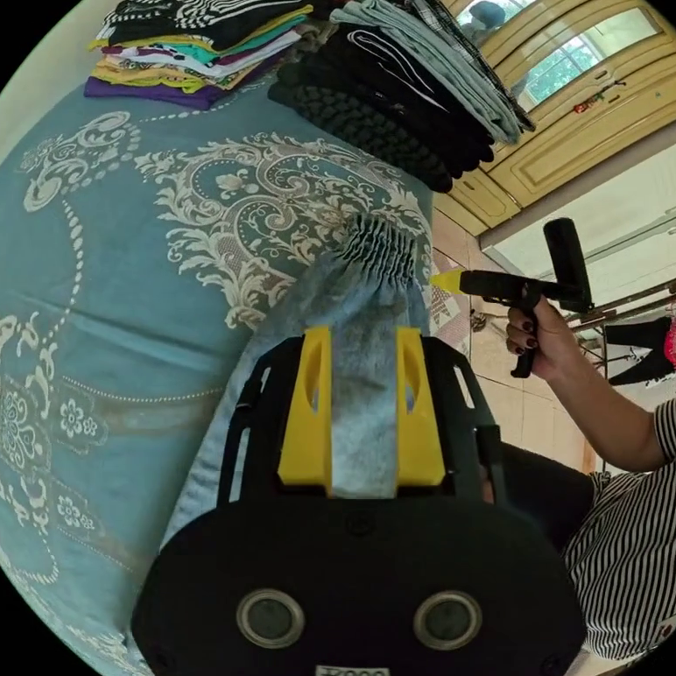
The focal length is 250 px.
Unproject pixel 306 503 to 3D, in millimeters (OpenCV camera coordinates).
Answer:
(-8, 40, 52)

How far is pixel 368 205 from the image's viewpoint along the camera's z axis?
1.196 ft

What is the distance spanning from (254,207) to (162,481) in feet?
1.104

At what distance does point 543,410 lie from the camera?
1.491 metres

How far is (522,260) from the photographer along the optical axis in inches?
57.76

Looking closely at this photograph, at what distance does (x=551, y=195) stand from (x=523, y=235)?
13.12 inches

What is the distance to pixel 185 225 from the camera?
0.254 m

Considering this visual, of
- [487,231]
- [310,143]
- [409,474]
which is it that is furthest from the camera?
[487,231]

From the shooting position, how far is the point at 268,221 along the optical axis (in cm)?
29.6

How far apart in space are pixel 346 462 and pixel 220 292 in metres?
0.230

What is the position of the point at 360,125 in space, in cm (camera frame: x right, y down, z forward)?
(3.2, -40.1, 36.2)

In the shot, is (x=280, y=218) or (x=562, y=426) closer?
(x=280, y=218)

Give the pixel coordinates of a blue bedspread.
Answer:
[93, 278]

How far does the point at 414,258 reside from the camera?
1.109 ft

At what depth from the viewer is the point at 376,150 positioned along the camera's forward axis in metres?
0.405

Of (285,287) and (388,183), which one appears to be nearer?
(285,287)

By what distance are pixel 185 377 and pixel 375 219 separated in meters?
0.303

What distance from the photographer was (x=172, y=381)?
21.7cm
